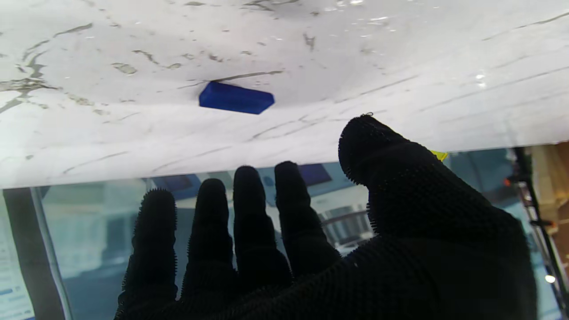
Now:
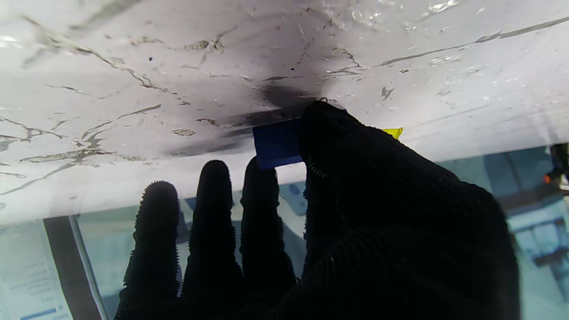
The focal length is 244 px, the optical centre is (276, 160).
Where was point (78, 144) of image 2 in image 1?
[20, 69]
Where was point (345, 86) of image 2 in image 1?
[266, 26]
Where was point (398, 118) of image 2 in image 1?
[334, 79]
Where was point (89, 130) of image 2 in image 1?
[28, 49]
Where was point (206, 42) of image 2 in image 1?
out of view
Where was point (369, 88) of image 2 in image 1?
[289, 32]
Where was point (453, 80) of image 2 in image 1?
[365, 34]
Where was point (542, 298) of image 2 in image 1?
hidden
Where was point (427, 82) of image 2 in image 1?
[342, 33]
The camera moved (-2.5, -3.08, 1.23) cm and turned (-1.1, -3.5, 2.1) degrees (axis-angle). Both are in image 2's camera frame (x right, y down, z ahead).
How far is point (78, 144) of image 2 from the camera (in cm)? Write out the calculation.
In image 1: (20, 69)
Lens distortion: too large to triangulate
Estimated depth ≈ 9.3 cm
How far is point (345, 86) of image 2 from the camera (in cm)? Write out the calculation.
In image 1: (266, 26)
Lens distortion: small
Without the rotation = (266, 26) rotated by (1.1, 3.5, -2.1) degrees = (276, 20)
Disparity in x = 276 - 345 = -69 px
Pixels from centre = 276 - 276 = 0 px
Depth = (focal length · move right - pixels from centre · move ahead) / disparity = (244 · (-2.5) - 0 · 1.23) / (-69) = (-610 - 0) / (-69) = -610 / (-69) = 8.8 cm
